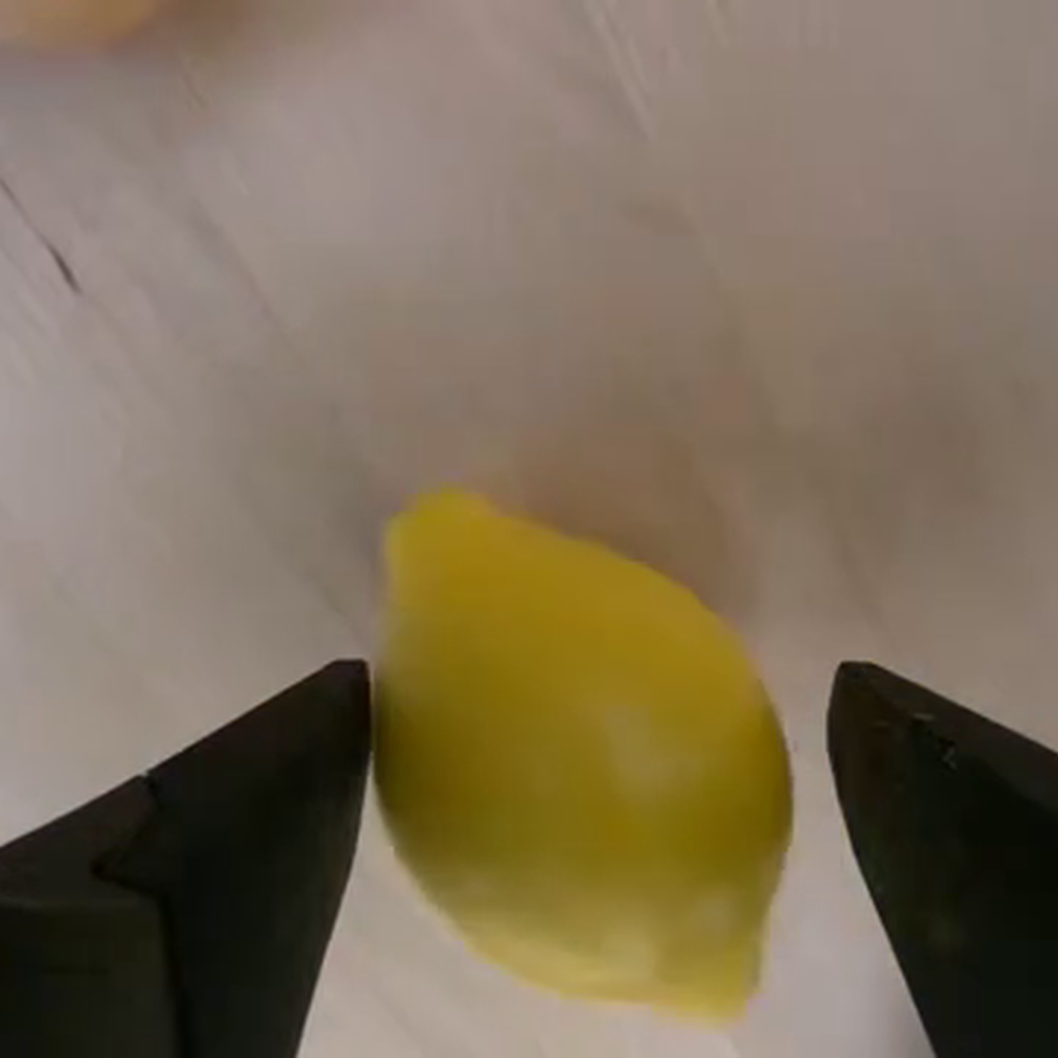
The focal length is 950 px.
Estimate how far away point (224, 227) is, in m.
0.107
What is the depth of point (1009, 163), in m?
0.098
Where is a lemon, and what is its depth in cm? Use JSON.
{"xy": [580, 745], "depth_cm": 8.8}
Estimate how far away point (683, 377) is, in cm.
10.9
